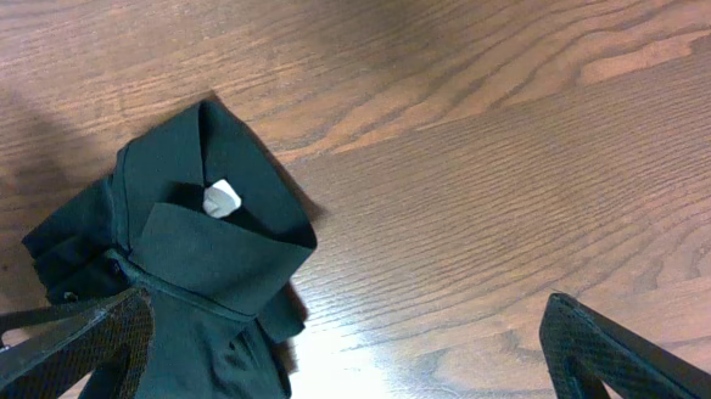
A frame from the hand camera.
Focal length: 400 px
Q: Compute the distance along the gripper's forward axis from the finger tips to the cloth at (x=133, y=235). Report lengths in millimetres. Number only.
A: 176
Q: The gripper needs to line up with the cloth at (x=133, y=235); what side-to-side move does that take, in millimetres?
A: left 160
